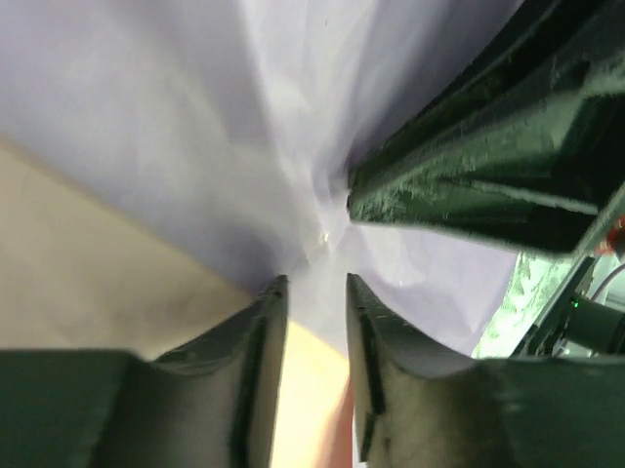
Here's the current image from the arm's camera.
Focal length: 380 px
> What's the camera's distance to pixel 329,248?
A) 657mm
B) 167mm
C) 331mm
B
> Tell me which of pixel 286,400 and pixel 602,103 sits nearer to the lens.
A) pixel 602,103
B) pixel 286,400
A
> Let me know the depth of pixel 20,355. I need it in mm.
34mm
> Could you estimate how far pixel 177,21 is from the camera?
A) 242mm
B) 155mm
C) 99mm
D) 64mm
C
